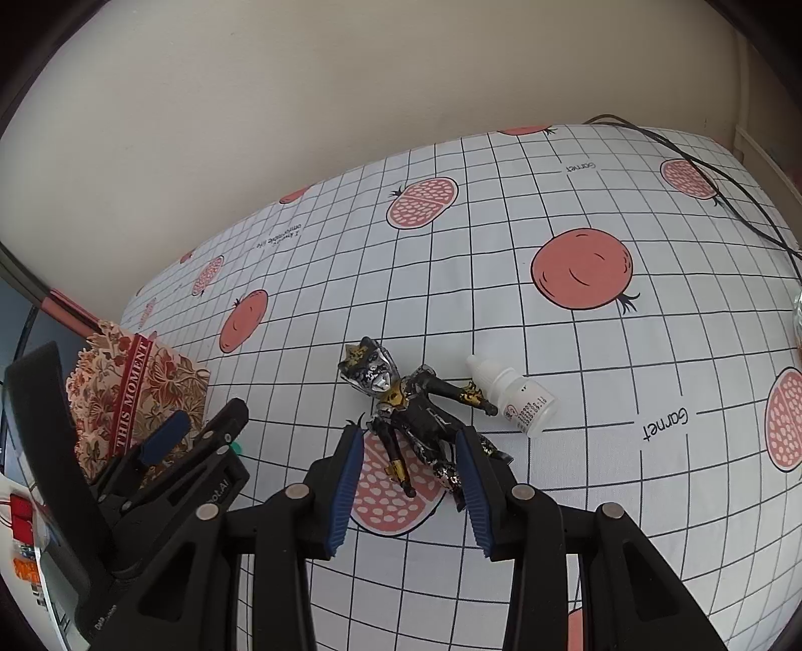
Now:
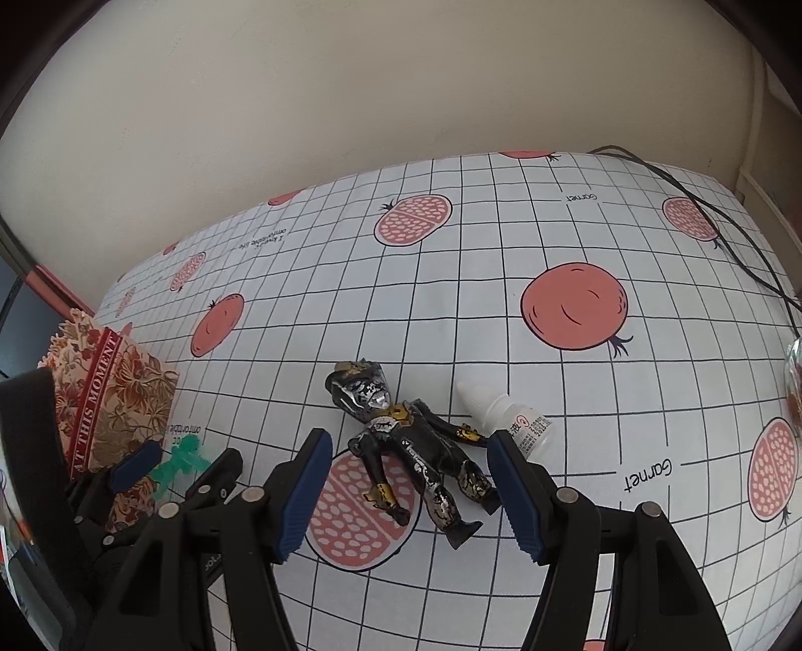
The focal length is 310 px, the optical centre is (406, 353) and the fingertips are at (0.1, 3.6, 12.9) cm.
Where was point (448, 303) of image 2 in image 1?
[463, 277]
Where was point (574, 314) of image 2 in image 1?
[582, 276]
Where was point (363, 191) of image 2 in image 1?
[371, 180]
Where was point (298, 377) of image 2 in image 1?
[328, 359]
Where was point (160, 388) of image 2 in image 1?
[193, 386]
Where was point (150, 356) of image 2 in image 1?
[181, 357]
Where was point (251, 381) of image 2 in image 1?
[283, 369]
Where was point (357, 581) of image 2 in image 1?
[396, 546]
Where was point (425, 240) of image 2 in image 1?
[436, 220]
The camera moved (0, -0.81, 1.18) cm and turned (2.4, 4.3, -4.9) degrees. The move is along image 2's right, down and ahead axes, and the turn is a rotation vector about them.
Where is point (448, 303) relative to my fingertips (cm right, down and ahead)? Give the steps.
In image 1: (463, 277)
Lens distortion: small
With the camera's turn undone = (463, 277) rotated by (-2.4, -4.3, 4.9) degrees = (444, 295)
Disparity in y = 295 - 303 = -8 px, too small to triangulate
Estimated depth ≈ 18.5 cm
Right of the camera = (x - centre x) * depth / focal length = (448 - 406) * 18.5 / 310 = 2.5 cm
Down from the camera = (y - centre y) * depth / focal length = (303 - 353) * 18.5 / 310 = -3.0 cm
From the fingertips = (right, down, depth) - fingertips = (2.5, -3.0, 18.5) - (0.1, 3.6, 12.9) = (2.4, -6.6, 5.6) cm
Between the fingers? no
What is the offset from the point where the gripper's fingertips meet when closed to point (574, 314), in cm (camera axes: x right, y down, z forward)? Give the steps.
In image 1: (582, 276)
Lens distortion: too large to triangulate
Estimated depth ≈ 15.8 cm
Right of the camera ≈ 9.6 cm
Down from the camera ≈ -2.2 cm
From the fingertips = (right, down, depth) - fingertips = (9.6, -2.2, 15.8) - (0.1, 3.6, 12.9) = (9.5, -5.8, 2.9) cm
Between the fingers? no
